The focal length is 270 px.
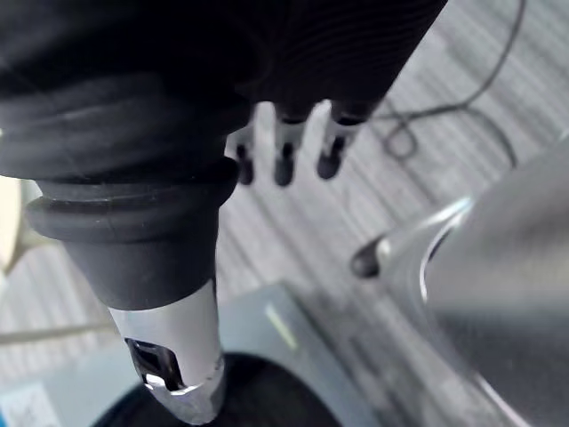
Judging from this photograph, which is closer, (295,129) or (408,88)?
(295,129)

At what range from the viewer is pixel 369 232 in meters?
0.589

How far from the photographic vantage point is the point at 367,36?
6.9 cm

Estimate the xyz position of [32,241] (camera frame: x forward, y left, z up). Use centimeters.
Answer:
(49.0, 44.7, -3.0)

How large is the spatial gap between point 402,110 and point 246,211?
1.413ft

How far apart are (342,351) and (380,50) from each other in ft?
2.069

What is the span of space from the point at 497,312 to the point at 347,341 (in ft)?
1.674

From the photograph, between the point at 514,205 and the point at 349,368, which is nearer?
the point at 514,205

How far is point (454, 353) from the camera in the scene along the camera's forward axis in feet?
0.581

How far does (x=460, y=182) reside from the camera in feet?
1.744

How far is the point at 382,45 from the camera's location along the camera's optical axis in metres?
0.074

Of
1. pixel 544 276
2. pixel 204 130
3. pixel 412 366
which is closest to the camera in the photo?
pixel 204 130

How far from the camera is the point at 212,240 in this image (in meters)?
0.068

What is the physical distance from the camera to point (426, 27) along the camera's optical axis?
0.076m

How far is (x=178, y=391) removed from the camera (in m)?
0.072

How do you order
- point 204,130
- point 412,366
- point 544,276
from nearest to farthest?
point 204,130 → point 544,276 → point 412,366

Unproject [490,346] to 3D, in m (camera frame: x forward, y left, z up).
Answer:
(0.143, -0.114, -0.065)

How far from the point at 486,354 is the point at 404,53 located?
6.24 inches

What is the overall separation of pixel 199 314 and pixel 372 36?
0.085 metres

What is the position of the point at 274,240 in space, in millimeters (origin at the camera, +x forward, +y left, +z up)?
(678, 6, -40)

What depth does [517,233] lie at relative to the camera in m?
0.130

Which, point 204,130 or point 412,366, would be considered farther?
point 412,366

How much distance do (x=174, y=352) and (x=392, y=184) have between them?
0.590 metres
